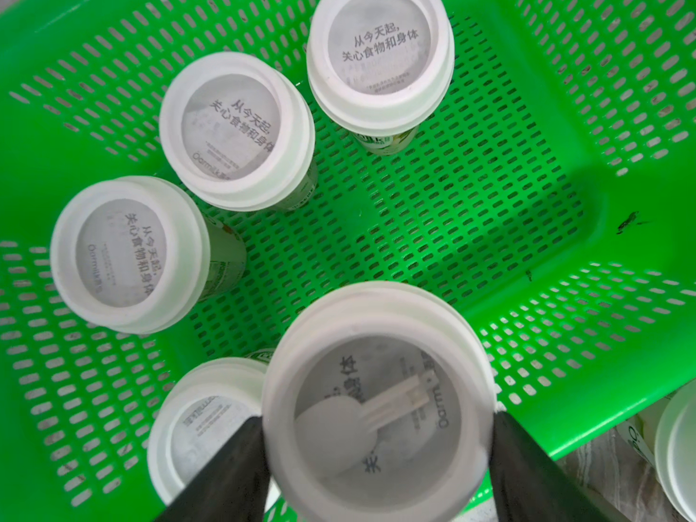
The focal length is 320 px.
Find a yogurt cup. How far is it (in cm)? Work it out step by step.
Pixel: (381, 32)
Edges: (318, 4), (442, 100)
Size in the image = √((442 − 318)² + (100 − 4)²) = 157 px
Physical size ≈ 6.9 cm
Distance from the camera = focal length × physical size ÷ size in the image = 320 × 6.9 ÷ 157 = 14.1 cm
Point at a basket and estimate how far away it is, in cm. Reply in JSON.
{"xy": [609, 195], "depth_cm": 20.1}
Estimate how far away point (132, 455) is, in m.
0.172
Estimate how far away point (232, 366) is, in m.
0.151
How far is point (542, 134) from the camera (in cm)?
21.5
